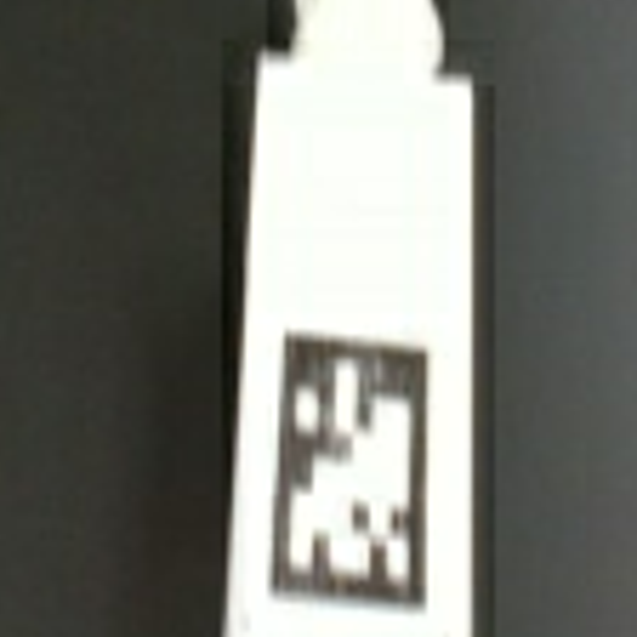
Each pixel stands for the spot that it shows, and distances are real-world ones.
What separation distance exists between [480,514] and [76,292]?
70mm

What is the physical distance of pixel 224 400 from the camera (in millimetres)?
149

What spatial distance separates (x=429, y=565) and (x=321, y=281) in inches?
1.02

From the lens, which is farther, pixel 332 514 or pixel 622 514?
pixel 622 514

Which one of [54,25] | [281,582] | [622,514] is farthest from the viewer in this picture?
[54,25]

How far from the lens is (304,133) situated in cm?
12.5

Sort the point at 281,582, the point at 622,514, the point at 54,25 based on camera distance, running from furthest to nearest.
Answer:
1. the point at 54,25
2. the point at 622,514
3. the point at 281,582

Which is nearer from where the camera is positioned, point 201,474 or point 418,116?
point 418,116

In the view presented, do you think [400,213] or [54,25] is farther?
[54,25]

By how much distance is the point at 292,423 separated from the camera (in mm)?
117

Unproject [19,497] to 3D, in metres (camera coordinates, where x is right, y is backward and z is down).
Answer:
(-0.046, -0.147, 0.016)

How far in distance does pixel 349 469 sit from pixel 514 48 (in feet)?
0.23

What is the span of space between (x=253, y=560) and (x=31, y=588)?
0.05m

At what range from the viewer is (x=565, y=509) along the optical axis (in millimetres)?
144

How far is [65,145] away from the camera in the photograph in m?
0.16

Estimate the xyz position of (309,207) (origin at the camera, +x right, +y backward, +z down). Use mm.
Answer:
(-1, -123, -8)

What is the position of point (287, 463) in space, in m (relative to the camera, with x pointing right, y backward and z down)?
(-0.004, -0.115, 0.010)

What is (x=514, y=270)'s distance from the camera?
0.15 m

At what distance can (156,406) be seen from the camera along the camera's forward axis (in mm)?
149

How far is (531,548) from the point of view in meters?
0.14

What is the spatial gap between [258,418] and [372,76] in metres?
0.03

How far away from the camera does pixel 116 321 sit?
15.2cm
